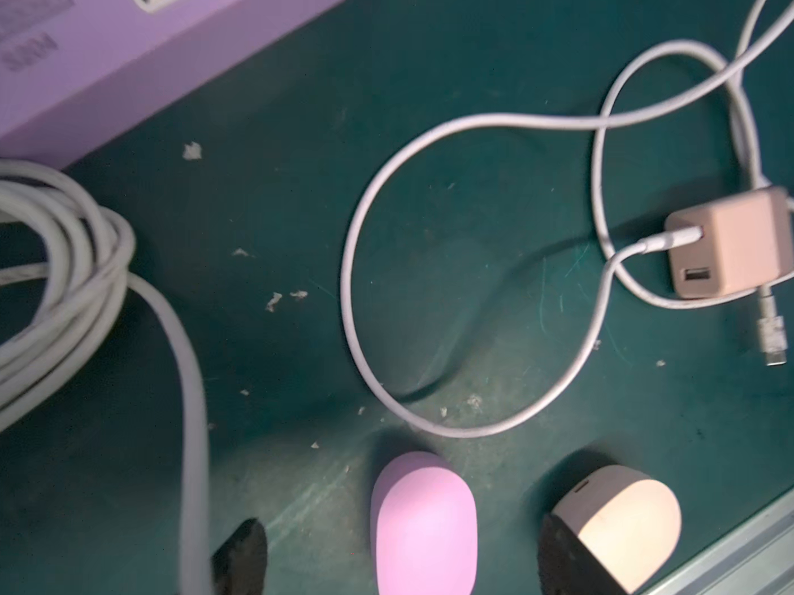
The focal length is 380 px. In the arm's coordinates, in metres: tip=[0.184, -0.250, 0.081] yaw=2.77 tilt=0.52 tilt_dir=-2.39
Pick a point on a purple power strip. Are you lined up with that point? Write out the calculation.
Purple power strip: at (37, 64)
Spot straight below the gripper: (362, 434)
Gap right in the picture ≈ -0.096 m
Gap up in the picture ≈ 0.115 m
Picture right, in the arm's axes = (cos(yaw), sin(yaw)) = (cos(2.77), sin(2.77)) = (-0.932, 0.363)
Picture up, in the arm's axes = (-sin(yaw), cos(yaw)) = (-0.363, -0.932)
Move = gap right × picture right + gap up × picture up = -0.096 × (-0.932, 0.363) + 0.115 × (-0.363, -0.932) = (0.048, -0.142) m
Target = tip + move = (0.184, -0.250) + (0.048, -0.142) = (0.232, -0.392) m
Distance to move = √(0.048² + (-0.142)²) = 0.150 m
Lined up (within 0.02 m)? 0.150 ≥ 0.02, so no
